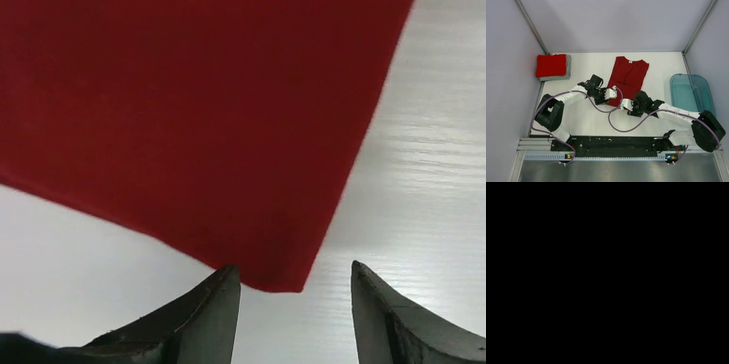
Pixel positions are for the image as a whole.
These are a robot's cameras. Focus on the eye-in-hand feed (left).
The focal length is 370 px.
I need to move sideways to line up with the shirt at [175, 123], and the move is 6 cm left.
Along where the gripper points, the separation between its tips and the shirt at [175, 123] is 7 cm.
